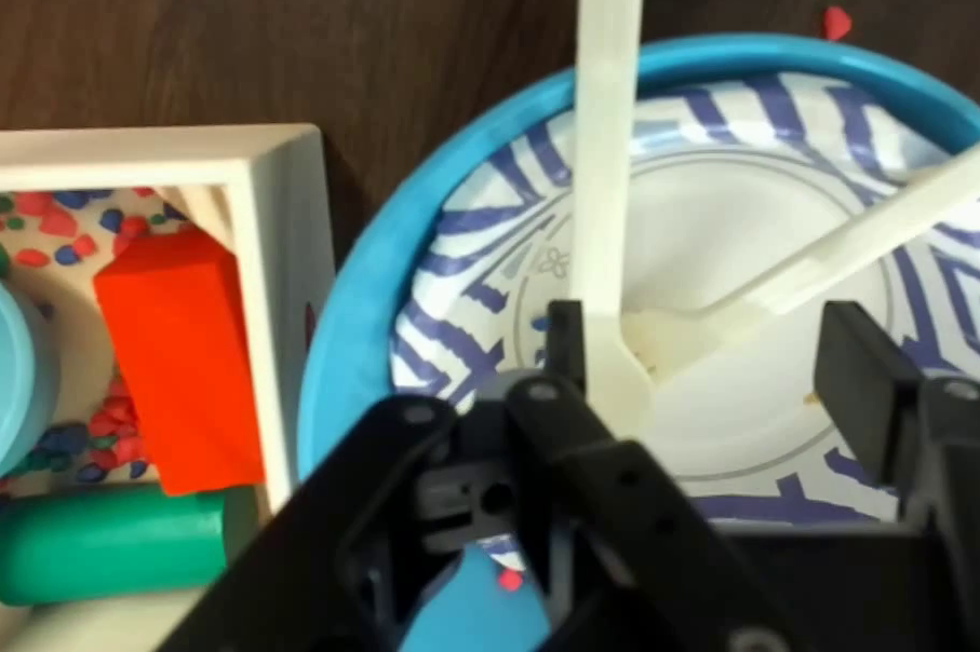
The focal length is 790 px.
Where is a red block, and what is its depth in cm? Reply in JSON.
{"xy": [180, 362], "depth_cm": 18.3}
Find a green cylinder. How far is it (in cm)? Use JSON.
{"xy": [115, 543], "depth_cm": 20.5}
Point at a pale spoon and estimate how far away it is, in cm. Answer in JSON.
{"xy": [606, 112], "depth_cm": 14.4}
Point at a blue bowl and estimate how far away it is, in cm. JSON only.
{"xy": [346, 351], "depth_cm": 15.9}
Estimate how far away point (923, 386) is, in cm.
12.9
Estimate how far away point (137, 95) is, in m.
0.202
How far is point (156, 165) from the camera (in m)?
0.147
